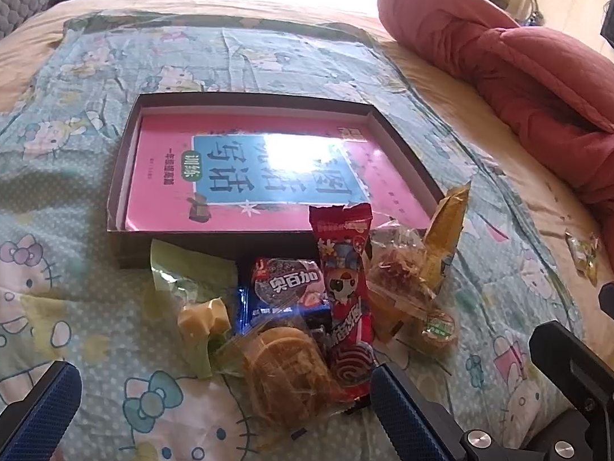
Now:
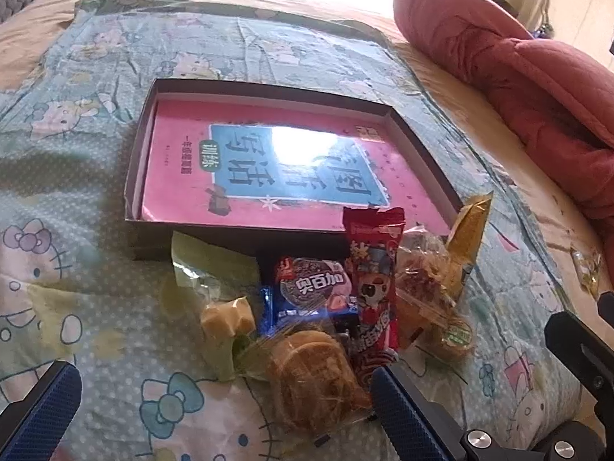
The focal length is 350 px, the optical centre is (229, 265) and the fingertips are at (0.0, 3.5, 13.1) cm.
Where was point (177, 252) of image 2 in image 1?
[156, 258]
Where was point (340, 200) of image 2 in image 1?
[320, 201]
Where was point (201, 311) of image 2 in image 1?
[178, 313]
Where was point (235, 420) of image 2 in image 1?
[213, 415]
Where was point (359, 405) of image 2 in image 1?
[335, 398]
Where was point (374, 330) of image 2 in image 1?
[345, 324]
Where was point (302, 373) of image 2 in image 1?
[273, 367]
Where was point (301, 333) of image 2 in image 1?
[272, 330]
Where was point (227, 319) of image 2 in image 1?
[202, 319]
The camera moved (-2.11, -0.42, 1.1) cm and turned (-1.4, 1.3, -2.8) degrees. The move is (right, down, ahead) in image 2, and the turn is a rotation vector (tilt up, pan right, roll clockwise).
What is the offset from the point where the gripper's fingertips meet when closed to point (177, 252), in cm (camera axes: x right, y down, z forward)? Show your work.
In image 1: (156, 258)
Lens distortion: small
Without the rotation = (156, 258) rotated by (1.4, -1.3, 2.8) degrees = (148, 246)
Shift in x = 148 − 177 = -29 px
Pixels from centre = 148 − 229 = -81 px
Depth = (focal length × move right − pixels from centre × move ahead) / shift = (350 × (-2.11) − (-81) × 1.1) / (-29) = (-738.5 − (-89.1)) / (-29) = -649.4 / (-29) = 22.4 cm
Right of the camera = (x − centre x) × depth / focal length = (177 − 229) × 22.4 / 350 = -3.3 cm
Down from the camera = (y − centre y) × depth / focal length = (252 − 265) × 22.4 / 350 = -0.8 cm
From the fingertips = (right, down, depth) − fingertips = (-3.3, -0.8, 22.4) − (0.0, 3.5, 13.1) = (-3.3, -4.3, 9.3) cm
Would the fingertips close on that exact spot? no
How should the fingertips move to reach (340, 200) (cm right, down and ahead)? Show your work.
In image 1: (320, 201)
Lens distortion: too large to triangulate
Depth by eye ≈ 29.9 cm
Right of the camera ≈ 10.0 cm
Down from the camera ≈ -5.8 cm
From the fingertips = (right, down, depth) − fingertips = (10.0, -5.8, 29.9) − (0.0, 3.5, 13.1) = (10.0, -9.3, 16.8) cm
Would the fingertips close on that exact spot? no
